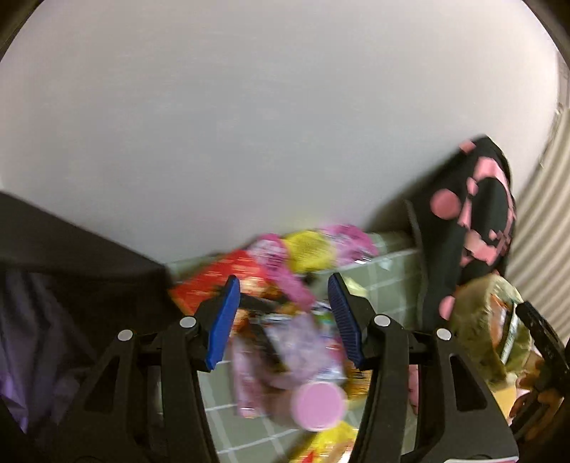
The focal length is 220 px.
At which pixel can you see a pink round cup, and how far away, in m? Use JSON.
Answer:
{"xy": [316, 406], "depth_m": 0.132}

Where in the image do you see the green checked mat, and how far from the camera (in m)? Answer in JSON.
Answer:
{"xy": [388, 278], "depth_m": 0.265}

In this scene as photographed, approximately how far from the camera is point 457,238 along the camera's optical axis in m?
0.250

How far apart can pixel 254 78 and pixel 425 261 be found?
28.5cm

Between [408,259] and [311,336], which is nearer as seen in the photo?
[311,336]

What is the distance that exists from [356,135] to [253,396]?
0.912 ft

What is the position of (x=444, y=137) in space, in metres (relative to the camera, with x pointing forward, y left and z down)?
(0.227, -0.229, -0.129)

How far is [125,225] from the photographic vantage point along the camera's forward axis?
0.172m

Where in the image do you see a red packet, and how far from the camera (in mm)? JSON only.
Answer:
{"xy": [210, 281], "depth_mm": 182}

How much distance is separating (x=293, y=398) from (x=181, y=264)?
0.184 meters

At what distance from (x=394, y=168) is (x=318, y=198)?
0.358ft

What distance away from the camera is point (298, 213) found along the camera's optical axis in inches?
9.63

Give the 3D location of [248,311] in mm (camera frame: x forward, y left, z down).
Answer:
(198, 32, 80)

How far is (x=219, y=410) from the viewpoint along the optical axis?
150 mm

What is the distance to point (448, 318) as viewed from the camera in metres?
0.252

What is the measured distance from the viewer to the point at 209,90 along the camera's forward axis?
12.3 centimetres

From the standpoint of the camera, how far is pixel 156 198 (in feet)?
0.551

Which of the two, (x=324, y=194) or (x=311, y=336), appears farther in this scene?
(x=324, y=194)

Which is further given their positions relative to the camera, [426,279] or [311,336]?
[426,279]

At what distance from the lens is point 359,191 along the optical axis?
25.3cm

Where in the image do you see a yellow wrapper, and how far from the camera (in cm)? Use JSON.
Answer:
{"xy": [306, 249], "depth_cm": 24.8}
